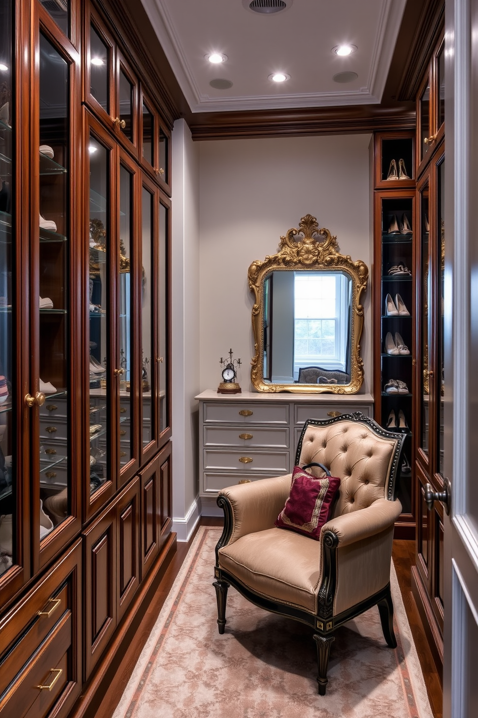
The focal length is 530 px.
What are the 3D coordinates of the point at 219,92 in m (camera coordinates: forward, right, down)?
(3.21, -0.12, -1.62)

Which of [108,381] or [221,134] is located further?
[221,134]

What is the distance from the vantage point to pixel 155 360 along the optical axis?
294cm

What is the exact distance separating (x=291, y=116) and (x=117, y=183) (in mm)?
1660

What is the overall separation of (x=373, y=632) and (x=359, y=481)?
72 centimetres

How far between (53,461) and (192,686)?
3.73 feet

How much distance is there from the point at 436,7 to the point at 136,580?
2.86 m

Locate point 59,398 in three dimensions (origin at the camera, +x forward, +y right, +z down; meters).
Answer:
(1.69, -0.57, 0.13)

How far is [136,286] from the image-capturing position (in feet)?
8.35

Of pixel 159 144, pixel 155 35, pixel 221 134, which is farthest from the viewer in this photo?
pixel 221 134

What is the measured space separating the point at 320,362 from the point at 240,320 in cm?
71

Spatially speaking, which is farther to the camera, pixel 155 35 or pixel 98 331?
pixel 155 35

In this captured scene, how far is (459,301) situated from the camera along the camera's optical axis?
1.09m

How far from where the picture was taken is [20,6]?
1372 millimetres

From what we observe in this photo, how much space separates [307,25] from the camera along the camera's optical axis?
8.19ft

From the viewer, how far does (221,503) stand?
8.04 feet

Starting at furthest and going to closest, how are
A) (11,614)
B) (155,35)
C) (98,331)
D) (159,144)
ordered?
(159,144), (155,35), (98,331), (11,614)

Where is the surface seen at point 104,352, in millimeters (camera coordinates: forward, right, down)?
(2129, -544, -24)

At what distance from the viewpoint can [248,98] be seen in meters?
3.28

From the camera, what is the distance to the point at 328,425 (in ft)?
8.77

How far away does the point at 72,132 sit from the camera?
1.77 meters

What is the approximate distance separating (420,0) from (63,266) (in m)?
1.81

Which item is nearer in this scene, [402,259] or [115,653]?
[115,653]
